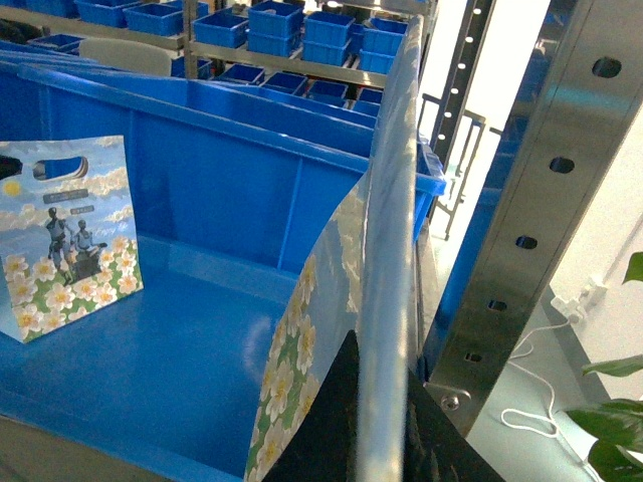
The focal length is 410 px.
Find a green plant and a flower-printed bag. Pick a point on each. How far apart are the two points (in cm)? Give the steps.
Green plant: pixel (615, 422), depth: about 87.7 cm
Flower-printed bag: pixel (67, 230), depth: about 33.8 cm
Offset in the image plane: about 92.1 cm
Depth offset = 87.7 - 33.8 = 53.9 cm
Straight-line distance = sqrt(offset in the image plane^2 + depth offset^2) = sqrt(92.1^2 + 53.9^2) = 106.7 cm
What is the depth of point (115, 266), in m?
0.388
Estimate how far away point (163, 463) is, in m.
0.222
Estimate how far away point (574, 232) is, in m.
0.238
